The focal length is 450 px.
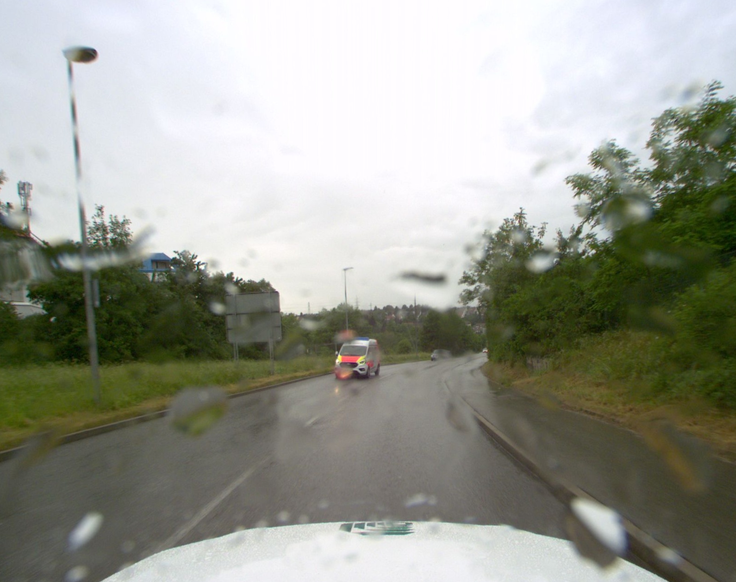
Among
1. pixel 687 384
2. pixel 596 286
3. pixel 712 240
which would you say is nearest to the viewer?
pixel 687 384

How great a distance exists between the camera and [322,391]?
17113 mm

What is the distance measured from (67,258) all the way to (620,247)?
33.8 metres

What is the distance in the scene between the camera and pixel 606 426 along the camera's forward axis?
7.96 m

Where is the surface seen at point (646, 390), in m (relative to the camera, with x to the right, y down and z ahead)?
(5.59, 1.99, 8.81)

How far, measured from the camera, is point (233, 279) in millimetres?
50454

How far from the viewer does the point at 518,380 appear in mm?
17419

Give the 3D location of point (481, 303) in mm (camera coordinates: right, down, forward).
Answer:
(9458, 1169, 37616)

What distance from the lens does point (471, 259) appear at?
1527 inches

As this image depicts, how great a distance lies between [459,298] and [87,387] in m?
31.4

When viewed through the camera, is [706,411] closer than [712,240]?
Yes

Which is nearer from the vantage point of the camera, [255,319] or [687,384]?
[687,384]

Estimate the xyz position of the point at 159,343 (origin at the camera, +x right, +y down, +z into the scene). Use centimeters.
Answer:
(-1666, 426, 3576)

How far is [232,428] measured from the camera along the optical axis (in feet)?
29.0

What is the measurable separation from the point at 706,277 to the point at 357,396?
34.4ft

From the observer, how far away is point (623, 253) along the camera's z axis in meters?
14.1

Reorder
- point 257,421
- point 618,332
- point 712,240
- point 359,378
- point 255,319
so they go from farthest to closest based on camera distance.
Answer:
point 359,378, point 255,319, point 618,332, point 712,240, point 257,421

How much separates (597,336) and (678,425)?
343 inches

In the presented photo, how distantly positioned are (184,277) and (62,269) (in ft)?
40.8

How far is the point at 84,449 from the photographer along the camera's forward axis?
682 centimetres

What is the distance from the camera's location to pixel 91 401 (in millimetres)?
9915

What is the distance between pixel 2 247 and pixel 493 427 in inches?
1030
